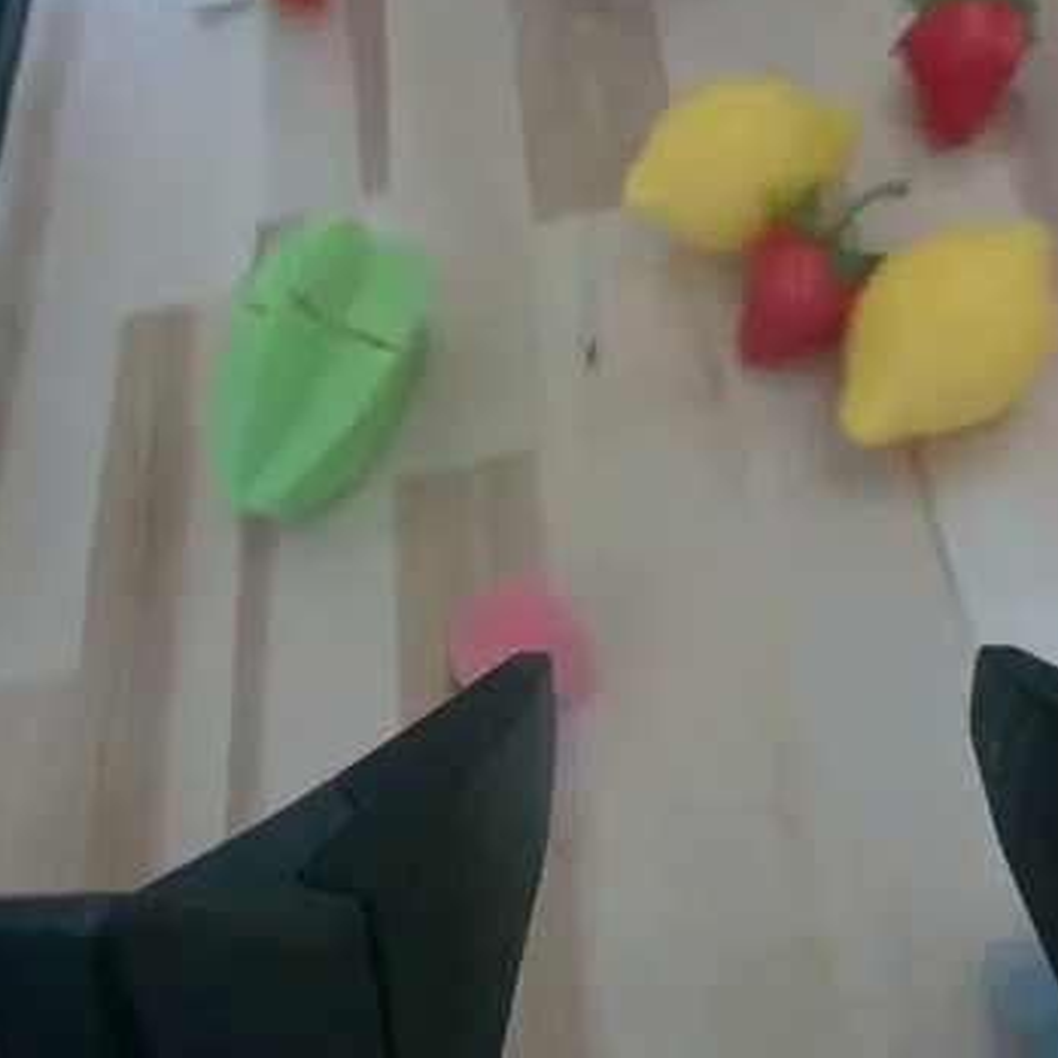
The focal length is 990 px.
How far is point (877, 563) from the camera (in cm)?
23.2
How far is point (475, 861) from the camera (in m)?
0.076
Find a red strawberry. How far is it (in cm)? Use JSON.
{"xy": [968, 34], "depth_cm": 25.8}
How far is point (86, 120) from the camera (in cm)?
34.1
